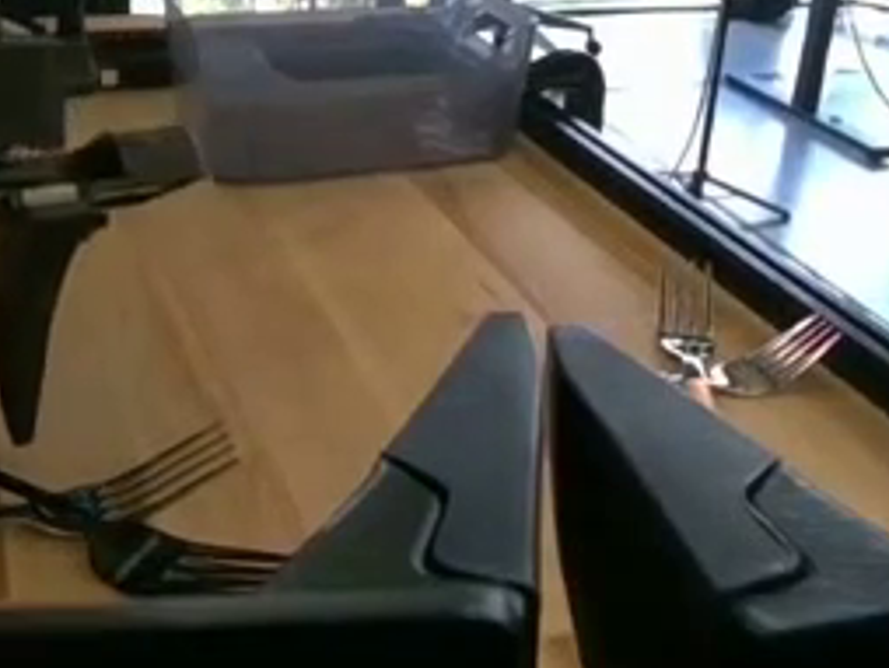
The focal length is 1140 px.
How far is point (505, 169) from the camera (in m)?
0.658
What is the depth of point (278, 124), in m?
0.611
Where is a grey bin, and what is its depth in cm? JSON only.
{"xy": [348, 75], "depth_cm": 62.5}
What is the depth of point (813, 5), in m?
3.428
